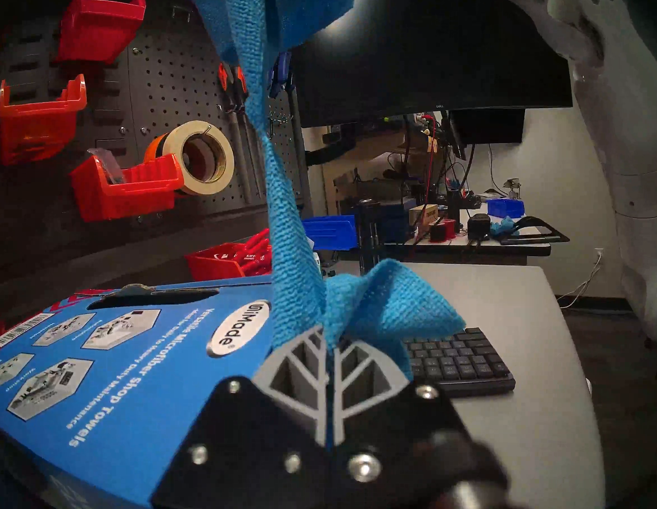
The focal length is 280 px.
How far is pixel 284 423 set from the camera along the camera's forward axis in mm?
64

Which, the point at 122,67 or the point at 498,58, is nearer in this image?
the point at 122,67

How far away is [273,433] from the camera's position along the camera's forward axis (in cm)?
6.0

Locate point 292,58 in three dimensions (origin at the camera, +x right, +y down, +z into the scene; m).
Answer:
(-0.081, -0.436, 0.567)

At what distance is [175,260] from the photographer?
47.2 centimetres

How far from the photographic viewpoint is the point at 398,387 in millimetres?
78

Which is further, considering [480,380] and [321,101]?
[321,101]

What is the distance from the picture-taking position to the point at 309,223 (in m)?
0.730

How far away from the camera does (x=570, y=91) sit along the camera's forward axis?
1.544 ft

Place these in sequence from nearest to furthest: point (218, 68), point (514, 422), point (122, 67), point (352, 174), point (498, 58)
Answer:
point (514, 422) → point (122, 67) → point (498, 58) → point (218, 68) → point (352, 174)

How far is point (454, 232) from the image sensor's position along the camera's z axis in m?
1.006

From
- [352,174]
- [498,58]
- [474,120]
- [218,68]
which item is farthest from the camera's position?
[474,120]

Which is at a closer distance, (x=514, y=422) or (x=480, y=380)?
(x=514, y=422)

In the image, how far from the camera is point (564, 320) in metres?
0.393

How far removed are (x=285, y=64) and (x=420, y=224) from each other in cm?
66.8

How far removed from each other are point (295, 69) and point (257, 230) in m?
0.383

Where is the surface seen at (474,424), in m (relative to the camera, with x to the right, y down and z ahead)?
(0.148, 0.171, 0.247)

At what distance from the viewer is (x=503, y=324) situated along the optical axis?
417 millimetres

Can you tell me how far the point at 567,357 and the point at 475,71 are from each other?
553 millimetres

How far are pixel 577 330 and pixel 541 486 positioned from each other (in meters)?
2.235

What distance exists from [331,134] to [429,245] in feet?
1.745

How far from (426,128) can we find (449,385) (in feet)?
3.846

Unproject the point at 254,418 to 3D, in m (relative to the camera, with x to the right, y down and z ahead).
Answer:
(-0.019, 0.042, 0.065)
